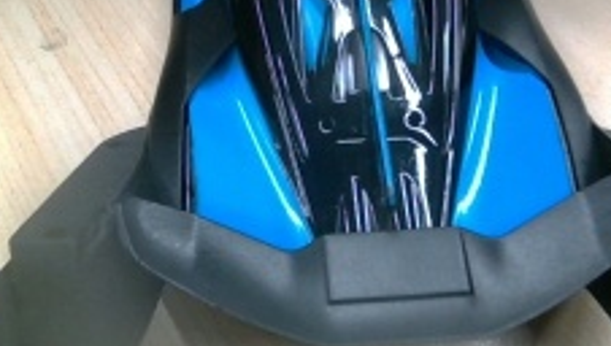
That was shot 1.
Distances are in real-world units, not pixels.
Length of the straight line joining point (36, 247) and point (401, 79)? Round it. roughly 2 inches
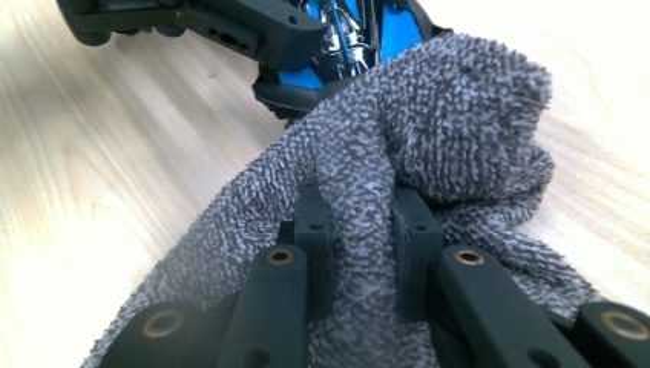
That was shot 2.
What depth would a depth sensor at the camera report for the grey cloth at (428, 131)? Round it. roughly 3 inches
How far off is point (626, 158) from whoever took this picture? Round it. roughly 4 inches
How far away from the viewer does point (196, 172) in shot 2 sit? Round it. roughly 6 inches
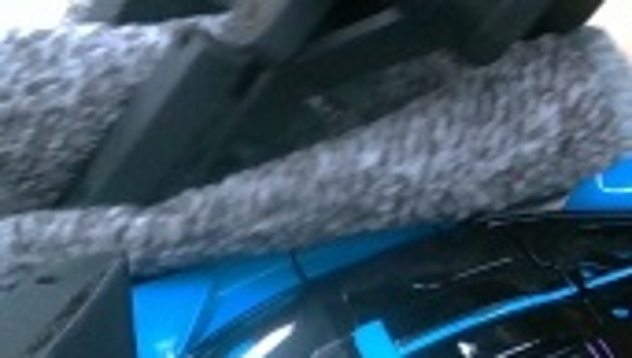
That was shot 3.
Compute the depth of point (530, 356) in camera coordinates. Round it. roughly 4 inches
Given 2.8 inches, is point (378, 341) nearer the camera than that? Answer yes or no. no
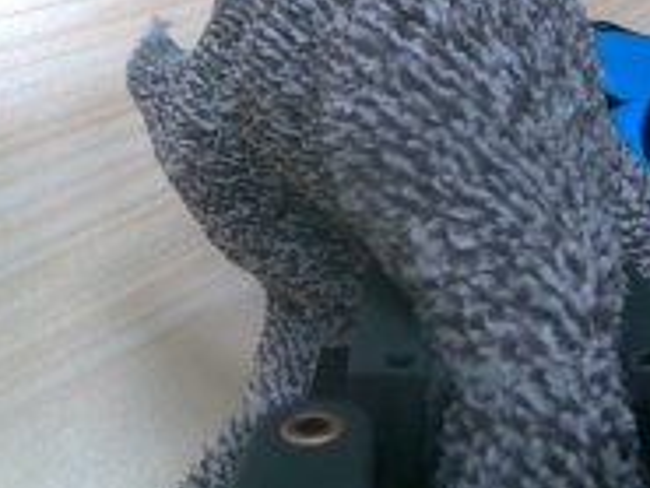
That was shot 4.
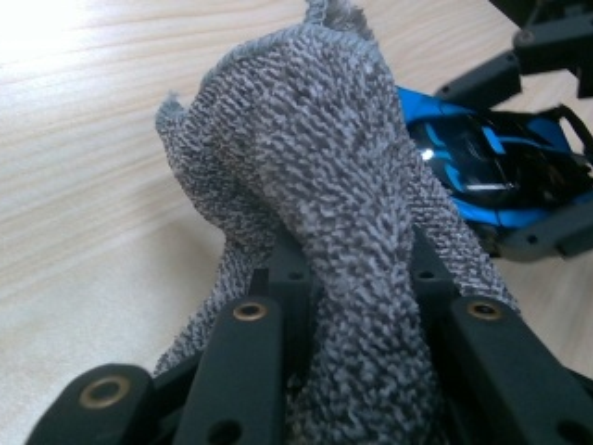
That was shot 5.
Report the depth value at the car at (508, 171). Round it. roughly 6 inches
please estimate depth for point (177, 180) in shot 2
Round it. roughly 6 inches
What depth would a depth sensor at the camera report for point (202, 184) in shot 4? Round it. roughly 5 inches
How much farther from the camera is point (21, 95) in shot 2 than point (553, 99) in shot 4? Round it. 4 inches
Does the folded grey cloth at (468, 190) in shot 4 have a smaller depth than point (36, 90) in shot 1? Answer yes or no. yes
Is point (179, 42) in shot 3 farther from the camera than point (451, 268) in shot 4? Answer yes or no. yes
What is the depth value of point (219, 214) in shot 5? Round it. roughly 4 inches
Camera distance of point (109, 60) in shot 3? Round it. roughly 5 inches
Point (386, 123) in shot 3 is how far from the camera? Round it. roughly 4 inches
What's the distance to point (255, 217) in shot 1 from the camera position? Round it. roughly 3 inches
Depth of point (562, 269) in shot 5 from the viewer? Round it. roughly 9 inches
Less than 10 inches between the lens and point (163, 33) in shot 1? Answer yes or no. yes
